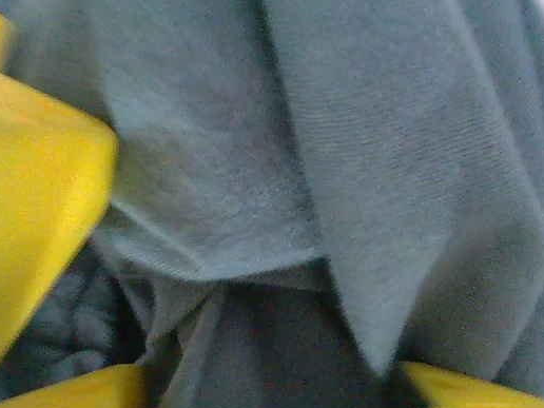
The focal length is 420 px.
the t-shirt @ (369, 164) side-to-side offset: right: 0.7 inches
